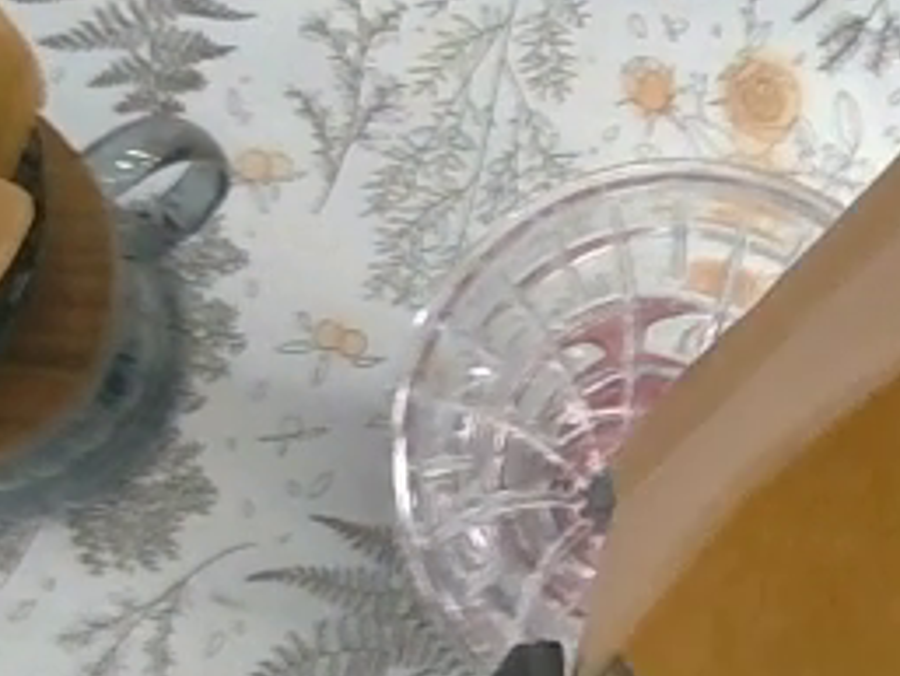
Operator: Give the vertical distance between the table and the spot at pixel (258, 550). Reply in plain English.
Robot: It's 0.0 cm up.
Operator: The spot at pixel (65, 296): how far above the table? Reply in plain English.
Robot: It's 10.8 cm up.
